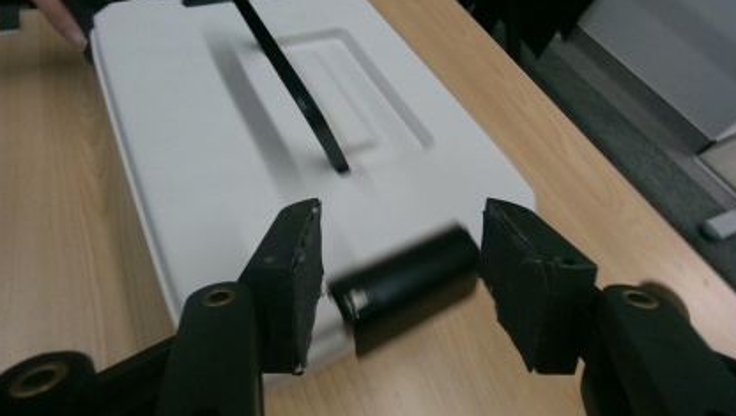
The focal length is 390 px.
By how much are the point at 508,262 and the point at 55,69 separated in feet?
1.598

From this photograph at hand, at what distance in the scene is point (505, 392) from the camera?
283mm

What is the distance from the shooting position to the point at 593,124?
153.4 cm

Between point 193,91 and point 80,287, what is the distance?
0.539 ft

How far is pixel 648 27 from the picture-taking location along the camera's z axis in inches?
60.87

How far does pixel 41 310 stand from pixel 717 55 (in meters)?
1.977

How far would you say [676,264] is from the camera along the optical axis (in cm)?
37.8

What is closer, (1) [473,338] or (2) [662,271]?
(1) [473,338]

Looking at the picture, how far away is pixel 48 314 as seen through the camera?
0.870 ft

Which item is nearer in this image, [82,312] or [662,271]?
[82,312]

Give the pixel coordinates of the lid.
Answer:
[199, 146]

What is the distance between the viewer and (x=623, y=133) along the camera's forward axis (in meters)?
1.531

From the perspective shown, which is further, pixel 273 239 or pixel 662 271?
pixel 662 271

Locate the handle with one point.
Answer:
(291, 78)

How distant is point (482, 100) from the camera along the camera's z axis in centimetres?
47.2

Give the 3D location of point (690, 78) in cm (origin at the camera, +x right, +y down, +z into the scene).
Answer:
(126.4, -50.6, 148.8)

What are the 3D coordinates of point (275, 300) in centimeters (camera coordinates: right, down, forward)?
(-1.7, 1.7, 7.1)

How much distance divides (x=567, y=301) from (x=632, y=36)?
2.028 meters

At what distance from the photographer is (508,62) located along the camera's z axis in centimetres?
52.6
